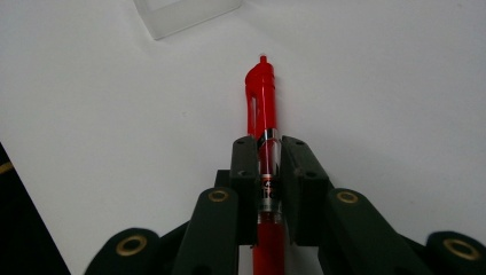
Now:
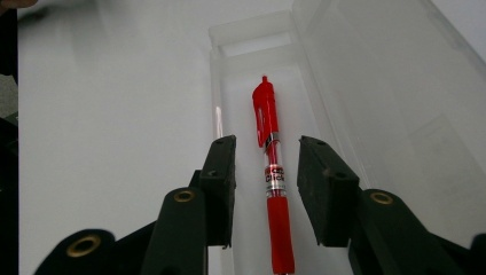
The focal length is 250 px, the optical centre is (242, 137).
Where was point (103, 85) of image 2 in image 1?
out of view
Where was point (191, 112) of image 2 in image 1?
out of view
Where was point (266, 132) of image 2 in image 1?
moved
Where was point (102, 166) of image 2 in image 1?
[30, 17]
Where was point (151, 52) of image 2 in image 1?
out of view
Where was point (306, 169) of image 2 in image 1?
on the gripper
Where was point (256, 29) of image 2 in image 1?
out of view
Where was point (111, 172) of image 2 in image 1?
[40, 17]
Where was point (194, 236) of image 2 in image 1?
on the gripper
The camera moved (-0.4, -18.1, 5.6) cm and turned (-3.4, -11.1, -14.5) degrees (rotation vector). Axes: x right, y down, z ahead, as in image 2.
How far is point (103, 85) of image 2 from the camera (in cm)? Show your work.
In image 1: out of view, so can't triangulate
Depth ≈ 23.2 cm
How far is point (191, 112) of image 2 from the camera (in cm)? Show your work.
In image 1: out of view, so can't triangulate
Depth ≈ 19.7 cm
